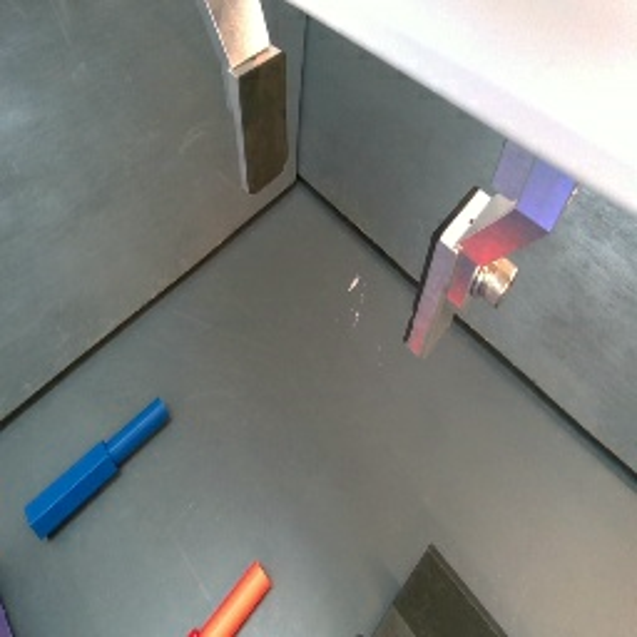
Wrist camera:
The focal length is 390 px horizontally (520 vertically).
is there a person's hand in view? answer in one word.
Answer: no
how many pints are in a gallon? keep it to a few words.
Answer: eight pints
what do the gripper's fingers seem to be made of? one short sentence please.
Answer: they look like they're mostly made of metal.
How far does the point at column 481, row 75 lie from the point of view of this shot (cm)?
Answer: roughly 6.6 cm
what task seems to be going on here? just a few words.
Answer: picking up colored pegs
What depth would a depth sensor at the camera report for the slim blue peg seen at column 103, row 469 (cm)?
Answer: roughly 27.3 cm
